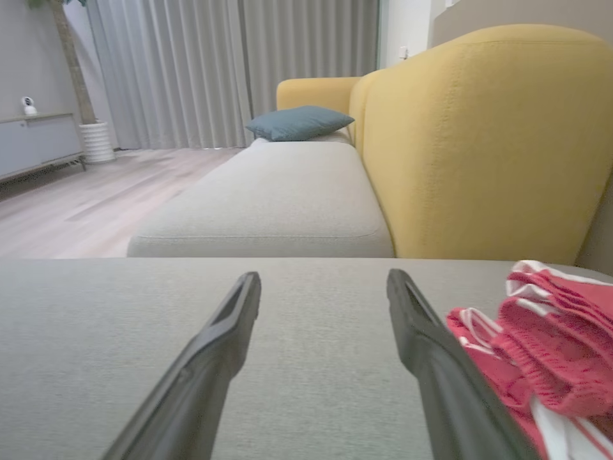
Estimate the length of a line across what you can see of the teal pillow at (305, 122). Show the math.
True span ≈ 53.9 cm
Edges: (252, 132), (348, 115)
Apparent span = sqrt((348 - 252)^2 + (132 - 115)^2) = 97 px
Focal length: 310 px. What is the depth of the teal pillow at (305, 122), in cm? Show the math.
Depth = focal length * true span / apparent span = 310 * 53.9 / 97 = 172.3 cm
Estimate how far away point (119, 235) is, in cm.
148.1
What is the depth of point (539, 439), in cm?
18.5
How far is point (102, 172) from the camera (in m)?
2.71
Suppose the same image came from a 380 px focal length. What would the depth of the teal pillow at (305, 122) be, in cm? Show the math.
Depth = focal length * true span / apparent span = 380 * 53.9 / 97 = 211.2 cm
